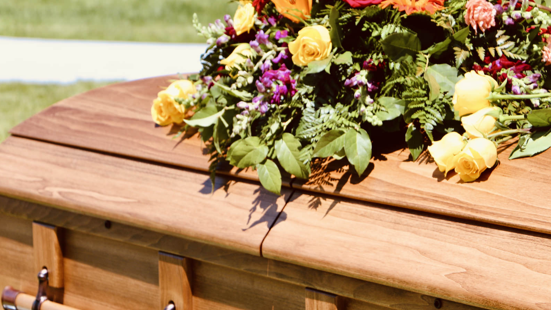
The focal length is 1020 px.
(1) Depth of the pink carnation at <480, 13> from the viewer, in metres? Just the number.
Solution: 1.5
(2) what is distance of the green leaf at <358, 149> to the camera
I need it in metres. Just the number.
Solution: 1.5
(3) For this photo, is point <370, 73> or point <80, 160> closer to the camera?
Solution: point <370, 73>
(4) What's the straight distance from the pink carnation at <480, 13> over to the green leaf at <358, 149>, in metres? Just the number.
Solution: 0.3
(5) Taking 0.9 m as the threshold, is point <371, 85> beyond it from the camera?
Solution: yes
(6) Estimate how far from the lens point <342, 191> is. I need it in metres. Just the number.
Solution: 1.6
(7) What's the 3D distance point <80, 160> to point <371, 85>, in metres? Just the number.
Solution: 0.6
